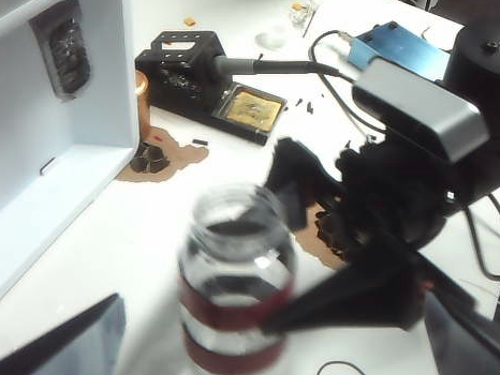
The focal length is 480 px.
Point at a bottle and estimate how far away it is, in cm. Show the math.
Location: (237, 259)
Endpoints: (180, 290), (291, 290)
Span in the image = 291 - 180 = 111 px
Actual span ≈ 5.7 cm
Distance = focal length × actual span / span in the image = 480 × 5.7 / 111 = 24.6 cm
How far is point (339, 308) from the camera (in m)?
0.246
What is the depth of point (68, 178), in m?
0.441
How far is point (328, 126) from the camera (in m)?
0.567
